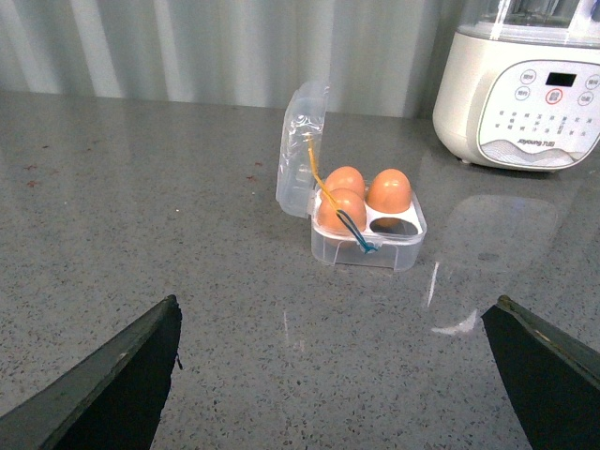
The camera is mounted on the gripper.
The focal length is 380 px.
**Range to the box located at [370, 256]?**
32.5cm

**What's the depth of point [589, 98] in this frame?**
44.9cm

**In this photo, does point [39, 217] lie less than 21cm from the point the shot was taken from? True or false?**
false

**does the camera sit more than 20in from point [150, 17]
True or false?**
true

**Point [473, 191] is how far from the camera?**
47.7cm

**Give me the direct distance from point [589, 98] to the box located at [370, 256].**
36.3cm

